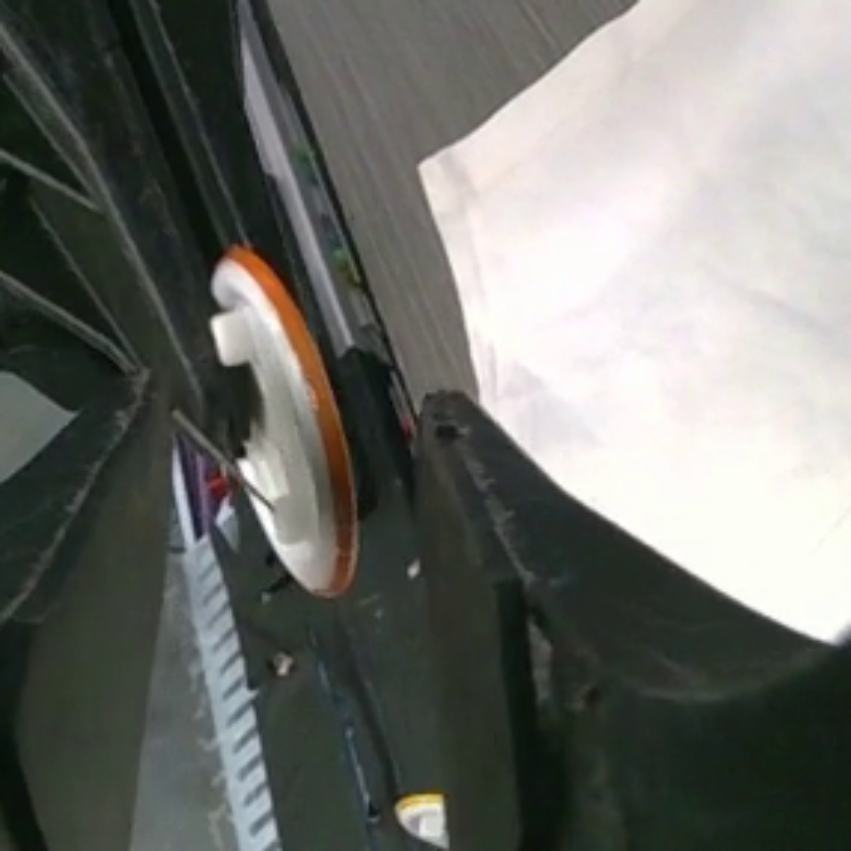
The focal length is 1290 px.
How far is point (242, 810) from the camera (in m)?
0.474
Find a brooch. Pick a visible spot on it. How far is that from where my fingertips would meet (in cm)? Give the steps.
Where the fingertips would meet: at (287, 409), depth: about 14.9 cm
Brooch: at (293, 429), depth: about 14.8 cm
Ahead = object depth - fingertip depth = 14.8 - 14.9 = -0.1 cm
Right of the fingertips: about 0.1 cm
Down from the fingertips: about 0.2 cm
Straight-line distance = sqrt(ahead^2 + right^2 + down^2) = sqrt((-0.1)^2 + 0.1^2 + 0.2^2) = 0.2 cm
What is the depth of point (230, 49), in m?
0.174
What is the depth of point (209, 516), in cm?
55.6
